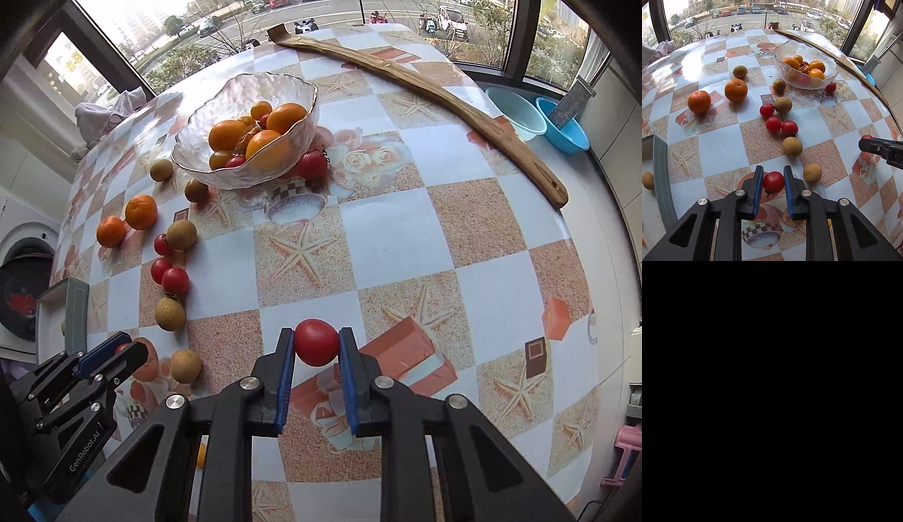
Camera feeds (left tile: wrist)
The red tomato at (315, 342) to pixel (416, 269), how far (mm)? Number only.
82

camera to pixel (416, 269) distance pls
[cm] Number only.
14.6

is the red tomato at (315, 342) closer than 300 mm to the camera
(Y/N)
Y

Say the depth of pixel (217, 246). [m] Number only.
0.185

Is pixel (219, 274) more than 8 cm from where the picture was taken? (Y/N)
Y

